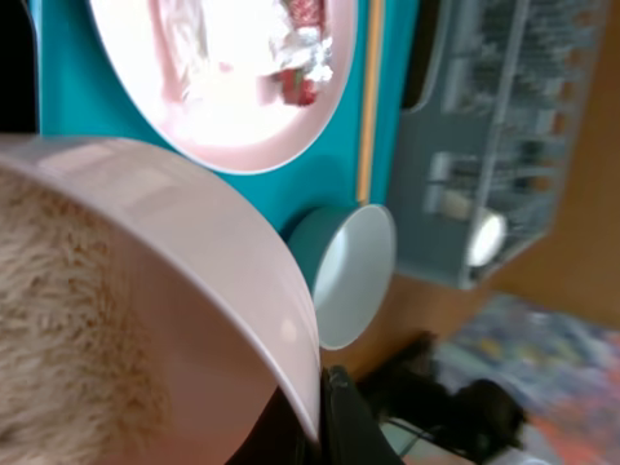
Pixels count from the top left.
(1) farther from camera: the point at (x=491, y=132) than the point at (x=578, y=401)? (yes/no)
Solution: no
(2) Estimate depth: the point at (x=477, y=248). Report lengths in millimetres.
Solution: 406 millimetres
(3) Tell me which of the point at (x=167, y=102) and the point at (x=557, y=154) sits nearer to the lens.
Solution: the point at (x=167, y=102)
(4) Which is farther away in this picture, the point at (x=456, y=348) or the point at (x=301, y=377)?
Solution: the point at (x=456, y=348)
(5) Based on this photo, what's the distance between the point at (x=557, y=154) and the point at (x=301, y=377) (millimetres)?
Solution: 831 millimetres
